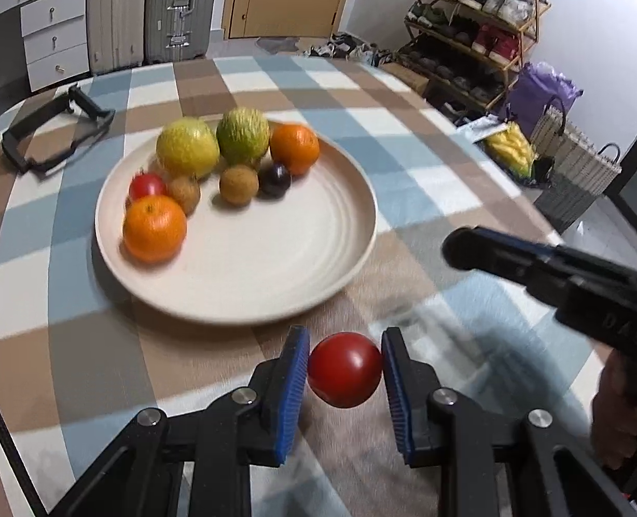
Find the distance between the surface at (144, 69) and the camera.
I'd say 367 mm.
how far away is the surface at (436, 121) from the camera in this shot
Roughly 414 mm from the viewpoint.
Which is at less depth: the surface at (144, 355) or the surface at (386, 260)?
The surface at (144, 355) is nearer the lens.
